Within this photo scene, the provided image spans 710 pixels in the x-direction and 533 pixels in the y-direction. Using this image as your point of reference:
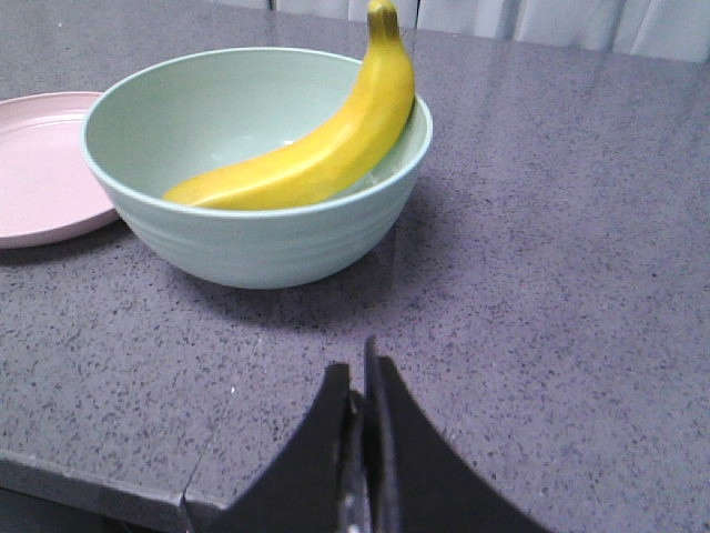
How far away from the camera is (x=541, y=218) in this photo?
414 mm

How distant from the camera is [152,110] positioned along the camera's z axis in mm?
366

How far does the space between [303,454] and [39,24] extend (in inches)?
29.80

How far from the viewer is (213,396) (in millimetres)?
286

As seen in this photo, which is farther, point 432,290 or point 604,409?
point 432,290

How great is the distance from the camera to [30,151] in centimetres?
44.7

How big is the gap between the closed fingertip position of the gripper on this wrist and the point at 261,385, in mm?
188

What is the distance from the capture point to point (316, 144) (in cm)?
34.2

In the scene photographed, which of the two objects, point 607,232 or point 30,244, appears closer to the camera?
point 30,244

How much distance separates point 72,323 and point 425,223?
241 mm

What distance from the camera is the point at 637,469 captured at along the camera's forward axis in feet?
0.868

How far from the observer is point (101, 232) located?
383 millimetres

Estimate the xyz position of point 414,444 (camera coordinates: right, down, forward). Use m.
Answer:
(0.009, 0.028, 0.081)

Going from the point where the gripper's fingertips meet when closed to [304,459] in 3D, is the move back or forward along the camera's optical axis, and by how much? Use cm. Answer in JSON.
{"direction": "back", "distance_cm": 3.9}

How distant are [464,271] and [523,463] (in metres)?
0.135

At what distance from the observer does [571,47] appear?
0.679 m

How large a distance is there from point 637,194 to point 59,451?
434 millimetres

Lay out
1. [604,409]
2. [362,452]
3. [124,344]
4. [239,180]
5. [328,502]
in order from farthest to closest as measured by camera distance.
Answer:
[239,180] → [124,344] → [604,409] → [362,452] → [328,502]

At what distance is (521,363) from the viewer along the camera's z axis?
310 millimetres

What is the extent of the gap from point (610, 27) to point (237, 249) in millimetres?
594

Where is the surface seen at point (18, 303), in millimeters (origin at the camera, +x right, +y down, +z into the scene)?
(-199, 30, 330)

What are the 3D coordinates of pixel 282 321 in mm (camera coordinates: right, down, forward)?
(-41, 40, 327)

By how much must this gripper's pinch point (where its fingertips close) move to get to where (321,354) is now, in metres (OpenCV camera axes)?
(-0.020, 0.025, 0.193)

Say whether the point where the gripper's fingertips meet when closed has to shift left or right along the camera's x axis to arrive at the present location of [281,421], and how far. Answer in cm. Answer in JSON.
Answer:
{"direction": "left", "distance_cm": 3.9}

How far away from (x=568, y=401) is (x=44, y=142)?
0.439 m

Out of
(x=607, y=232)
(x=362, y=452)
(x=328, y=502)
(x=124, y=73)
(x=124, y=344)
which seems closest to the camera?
(x=328, y=502)

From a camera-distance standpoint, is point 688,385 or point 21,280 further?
point 21,280
